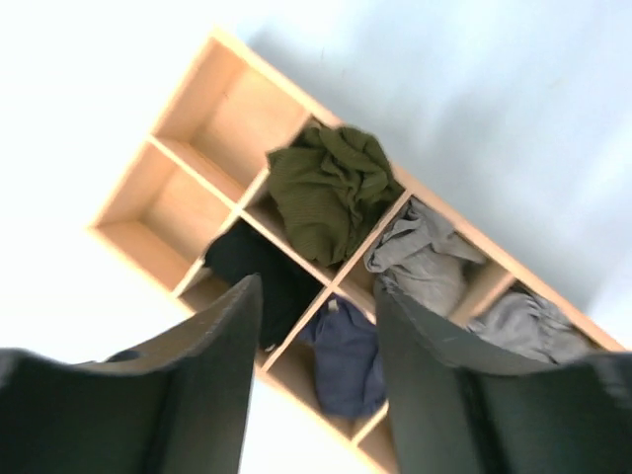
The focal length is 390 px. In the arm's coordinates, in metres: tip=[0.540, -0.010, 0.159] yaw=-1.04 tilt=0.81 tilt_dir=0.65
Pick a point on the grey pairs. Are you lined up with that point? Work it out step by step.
Grey pairs: at (425, 257)
Spot straight below the gripper: (339, 246)
Offset right in the picture ≈ 0.055 m
Offset up in the picture ≈ -0.008 m
Picture right, in the arm's axes = (cos(yaw), sin(yaw)) = (cos(-1.04), sin(-1.04)) = (0.506, -0.862)
Picture up, in the arm's axes = (-sin(yaw), cos(yaw)) = (0.862, 0.506)
Move = offset right × picture right + offset up × picture up = 0.055 × (0.506, -0.862) + (-0.008) × (0.862, 0.506) = (0.021, -0.051) m
Target = tip + move = (0.540, -0.010) + (0.021, -0.051) = (0.561, -0.061) m
Length of the move = √(0.021² + (-0.051)²) = 0.055 m
Lined up (within 0.02 m)? 0.055 ≥ 0.02, so no
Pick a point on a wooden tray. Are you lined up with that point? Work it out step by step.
Wooden tray: at (238, 110)
Spot straight below the gripper: (339, 246)
Offset right in the picture ≈ -0.082 m
Offset up in the picture ≈ 0.101 m
Picture right, in the arm's axes = (cos(yaw), sin(yaw)) = (cos(-1.04), sin(-1.04)) = (0.506, -0.862)
Picture up, in the arm's axes = (-sin(yaw), cos(yaw)) = (0.862, 0.506)
Move = offset right × picture right + offset up × picture up = -0.082 × (0.506, -0.862) + 0.101 × (0.862, 0.506) = (0.046, 0.122) m
Target = tip + move = (0.540, -0.010) + (0.046, 0.122) = (0.586, 0.112) m
Length of the move = √(0.046² + 0.122²) = 0.130 m
Lined up (within 0.02 m)? 0.130 ≥ 0.02, so no
